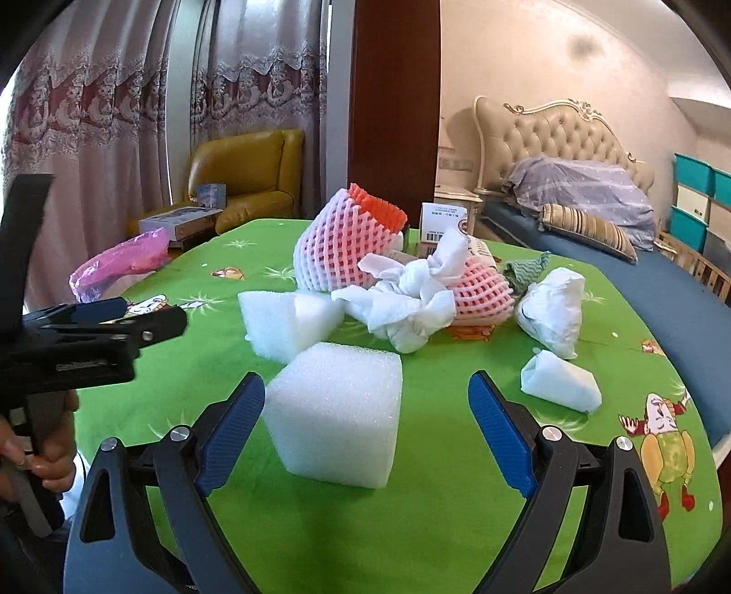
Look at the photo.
The distance from the camera to the spot at pixel (x=209, y=109) is 150 centimetres.
Seen from the camera, the spot at pixel (x=384, y=216) lies at a depth of 25 centimetres.
The camera is separated from the spot at pixel (x=208, y=181) by 150 centimetres.
Given the spot at pixel (x=286, y=229) and the spot at pixel (x=569, y=111), the farther one from the lens is the spot at pixel (x=569, y=111).
Measured from the camera, the spot at pixel (x=508, y=80) is 140 centimetres away.
The range from the camera to the spot at pixel (x=283, y=99) is 151 centimetres.
Measured in 3D, the distance from the spot at pixel (x=209, y=109) to the spot at pixel (x=283, y=99) is 63 centimetres.
